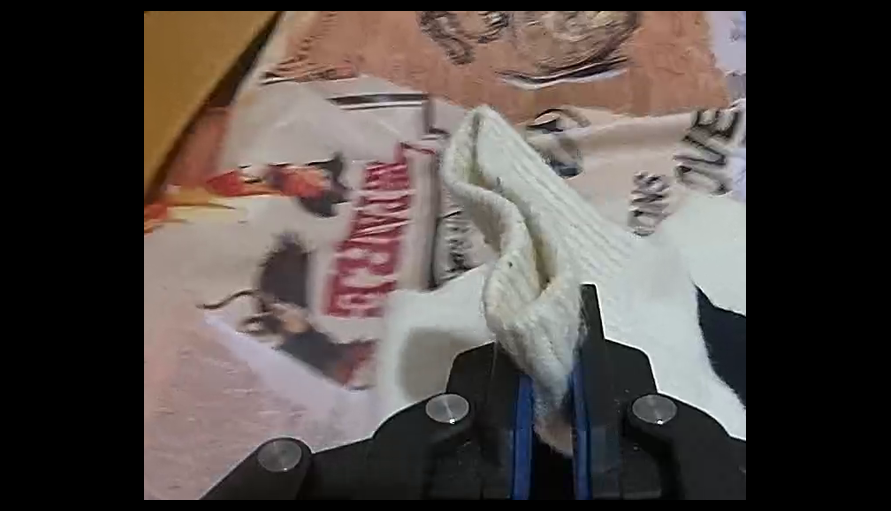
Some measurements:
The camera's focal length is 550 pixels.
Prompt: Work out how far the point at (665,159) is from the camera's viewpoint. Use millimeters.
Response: 366 mm

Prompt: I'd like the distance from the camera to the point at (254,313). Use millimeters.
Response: 271 mm

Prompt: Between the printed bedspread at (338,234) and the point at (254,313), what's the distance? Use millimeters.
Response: 80 mm

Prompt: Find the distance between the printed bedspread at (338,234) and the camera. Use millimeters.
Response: 329 mm

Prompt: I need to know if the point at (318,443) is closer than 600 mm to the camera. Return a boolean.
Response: true

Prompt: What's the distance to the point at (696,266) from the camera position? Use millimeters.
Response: 282 mm

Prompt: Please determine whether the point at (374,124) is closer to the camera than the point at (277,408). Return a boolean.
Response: false

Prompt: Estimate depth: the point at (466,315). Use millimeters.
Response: 256 mm

